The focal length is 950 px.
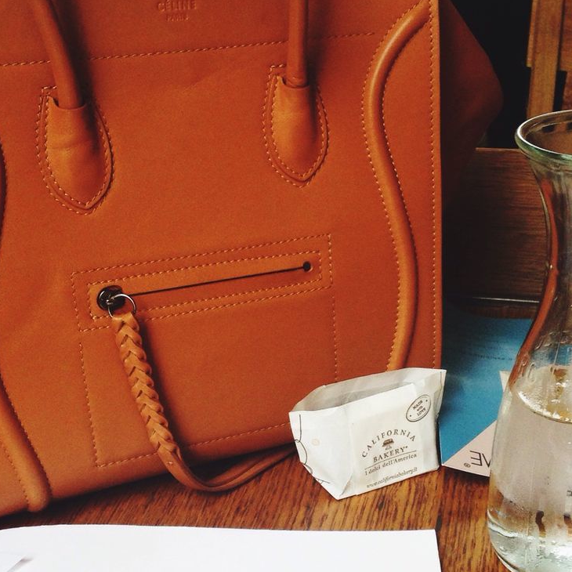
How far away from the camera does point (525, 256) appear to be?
41.2 inches

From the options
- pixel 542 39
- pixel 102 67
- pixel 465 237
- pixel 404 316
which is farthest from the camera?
pixel 542 39

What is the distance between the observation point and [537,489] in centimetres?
60

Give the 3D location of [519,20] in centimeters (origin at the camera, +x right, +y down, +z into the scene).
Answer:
(62, -70, 255)

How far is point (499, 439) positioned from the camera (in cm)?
63

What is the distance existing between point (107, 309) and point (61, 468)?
126mm

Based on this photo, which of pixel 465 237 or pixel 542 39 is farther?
pixel 542 39

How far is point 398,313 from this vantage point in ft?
2.60

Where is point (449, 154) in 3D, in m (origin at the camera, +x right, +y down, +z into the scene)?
(0.14, -0.11, 0.84)

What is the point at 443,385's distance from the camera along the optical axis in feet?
2.45

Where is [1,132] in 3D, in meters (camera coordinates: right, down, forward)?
(-0.19, -0.10, 0.65)

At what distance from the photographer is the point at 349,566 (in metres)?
0.64

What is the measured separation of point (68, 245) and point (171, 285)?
80mm

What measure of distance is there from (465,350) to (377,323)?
14 cm

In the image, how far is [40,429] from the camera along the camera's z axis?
70cm

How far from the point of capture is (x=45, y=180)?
66 centimetres

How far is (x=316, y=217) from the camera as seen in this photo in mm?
741

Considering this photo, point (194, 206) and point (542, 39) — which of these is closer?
point (194, 206)

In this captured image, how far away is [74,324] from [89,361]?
31 mm

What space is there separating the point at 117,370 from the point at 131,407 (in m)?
0.03

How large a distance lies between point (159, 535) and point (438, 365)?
0.29m

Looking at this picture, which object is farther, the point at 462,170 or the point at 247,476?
the point at 462,170

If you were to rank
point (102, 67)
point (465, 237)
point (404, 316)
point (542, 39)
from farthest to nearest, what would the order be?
point (542, 39) > point (465, 237) > point (404, 316) > point (102, 67)
